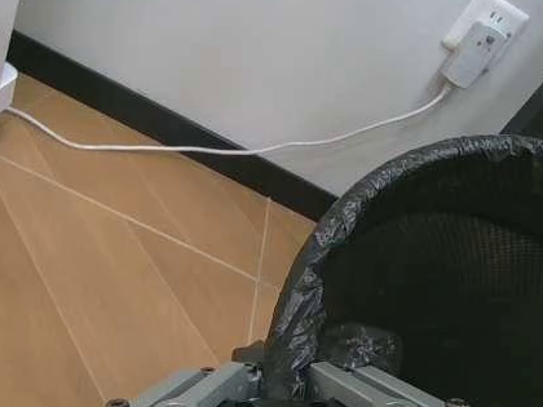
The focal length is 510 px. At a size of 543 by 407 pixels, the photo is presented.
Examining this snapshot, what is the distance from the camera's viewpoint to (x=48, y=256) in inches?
21.62

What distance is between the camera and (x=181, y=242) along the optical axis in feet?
2.260

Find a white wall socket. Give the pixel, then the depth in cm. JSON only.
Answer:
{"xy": [490, 9], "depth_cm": 74.5}

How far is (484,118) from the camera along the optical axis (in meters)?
0.825

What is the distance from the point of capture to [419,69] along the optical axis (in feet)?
2.611

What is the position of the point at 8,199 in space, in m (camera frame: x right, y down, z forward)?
(-0.311, -0.005, 0.585)

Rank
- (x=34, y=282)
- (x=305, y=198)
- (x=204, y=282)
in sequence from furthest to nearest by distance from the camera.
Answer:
(x=305, y=198)
(x=204, y=282)
(x=34, y=282)

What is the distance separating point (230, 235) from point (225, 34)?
30.6 cm

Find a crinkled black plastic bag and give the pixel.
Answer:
(319,271)

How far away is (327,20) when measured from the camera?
30.34 inches

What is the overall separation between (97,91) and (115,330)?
460 mm

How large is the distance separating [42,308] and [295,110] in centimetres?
50.5

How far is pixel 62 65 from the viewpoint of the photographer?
32.08 inches

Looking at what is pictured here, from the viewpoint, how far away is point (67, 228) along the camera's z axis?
1.965ft

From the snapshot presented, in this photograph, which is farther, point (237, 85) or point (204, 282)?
point (237, 85)

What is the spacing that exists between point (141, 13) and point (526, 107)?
0.565 metres

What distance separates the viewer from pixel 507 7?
2.442 feet

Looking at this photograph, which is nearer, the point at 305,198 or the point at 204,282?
the point at 204,282

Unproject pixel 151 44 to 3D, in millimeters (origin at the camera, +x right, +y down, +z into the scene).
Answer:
(-187, -247, 801)

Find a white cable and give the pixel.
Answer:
(219,151)
